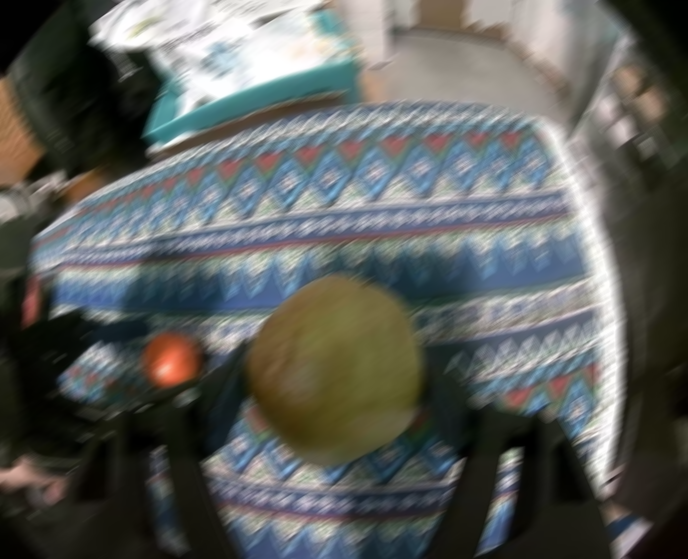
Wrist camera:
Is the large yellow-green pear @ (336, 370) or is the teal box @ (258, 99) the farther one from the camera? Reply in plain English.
The teal box is the more distant one.

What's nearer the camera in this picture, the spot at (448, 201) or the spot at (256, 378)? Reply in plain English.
The spot at (256, 378) is nearer.

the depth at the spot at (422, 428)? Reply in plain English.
It's about 146mm away.

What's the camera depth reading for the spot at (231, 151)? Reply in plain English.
About 207mm from the camera.

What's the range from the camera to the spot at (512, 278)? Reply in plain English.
157mm or so.

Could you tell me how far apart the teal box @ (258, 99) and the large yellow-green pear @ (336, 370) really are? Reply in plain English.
Best guess: 380mm.

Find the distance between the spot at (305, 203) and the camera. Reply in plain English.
Approximately 203mm.

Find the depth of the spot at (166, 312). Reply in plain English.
It's about 201mm away.

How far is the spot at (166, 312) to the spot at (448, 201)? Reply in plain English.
Approximately 252mm.

